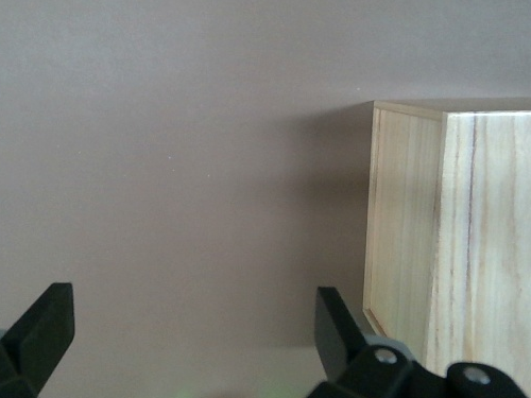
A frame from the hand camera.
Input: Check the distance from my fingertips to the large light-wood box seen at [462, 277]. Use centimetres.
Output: approximately 39.0 cm
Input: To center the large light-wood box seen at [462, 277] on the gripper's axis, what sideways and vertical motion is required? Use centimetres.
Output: 26.9 cm to the right and 9.3 cm down
